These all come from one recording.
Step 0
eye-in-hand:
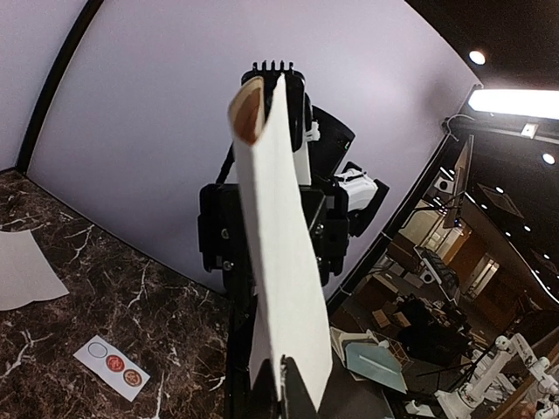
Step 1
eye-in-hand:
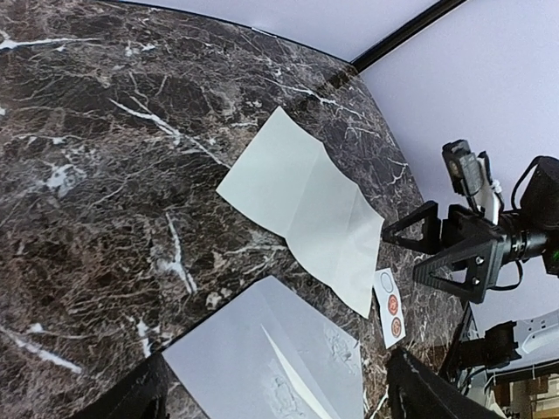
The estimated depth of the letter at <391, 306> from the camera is 0.407 metres.
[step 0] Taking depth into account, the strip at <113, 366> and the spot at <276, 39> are 0.749 metres apart.
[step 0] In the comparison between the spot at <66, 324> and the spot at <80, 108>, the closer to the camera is the spot at <66, 324>.
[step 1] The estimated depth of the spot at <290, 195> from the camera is 0.352 metres.
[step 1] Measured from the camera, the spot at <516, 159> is 0.547 metres away.
